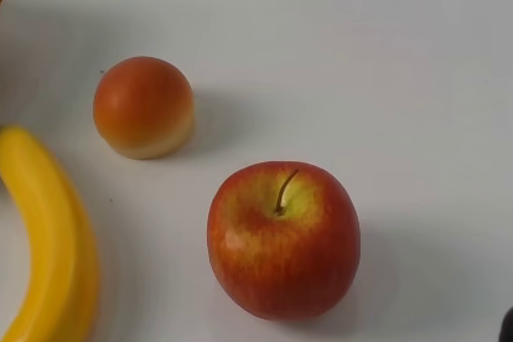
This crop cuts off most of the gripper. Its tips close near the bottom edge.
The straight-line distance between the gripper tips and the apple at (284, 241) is 23.5cm.
